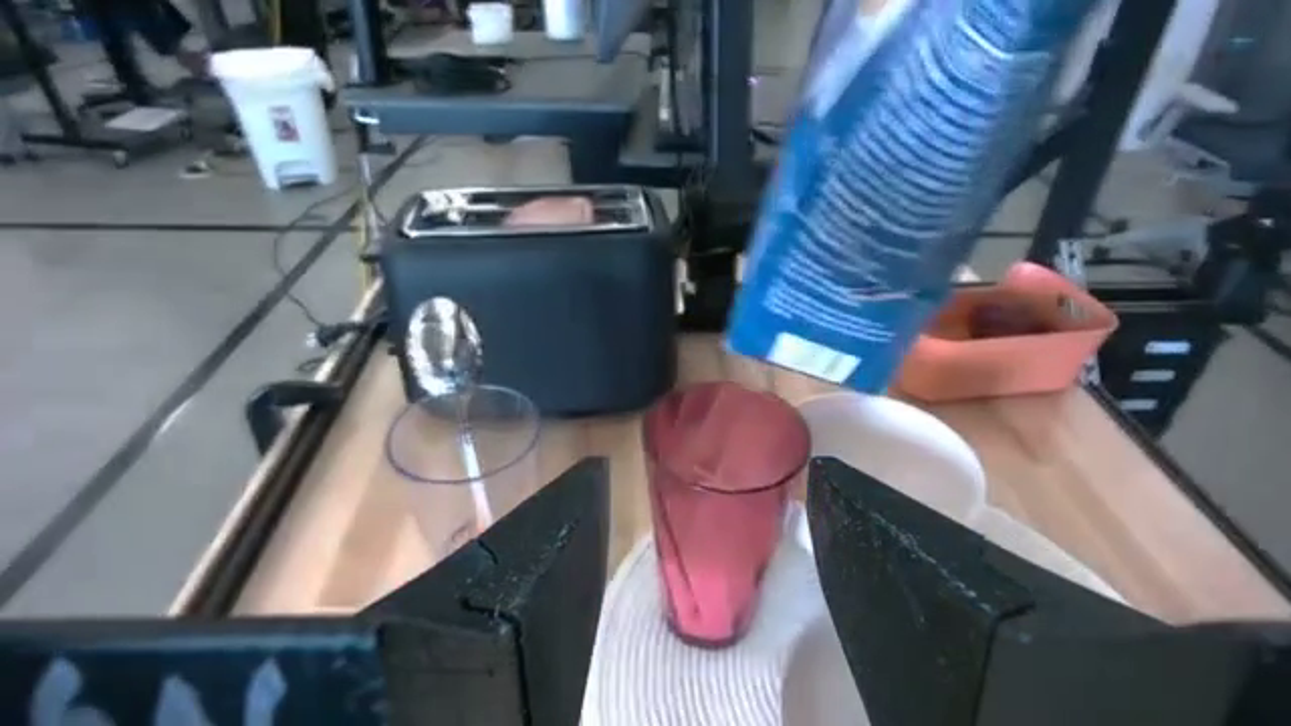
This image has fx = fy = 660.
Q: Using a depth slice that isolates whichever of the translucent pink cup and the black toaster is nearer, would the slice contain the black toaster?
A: no
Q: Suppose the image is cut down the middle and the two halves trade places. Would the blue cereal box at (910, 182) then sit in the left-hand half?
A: yes
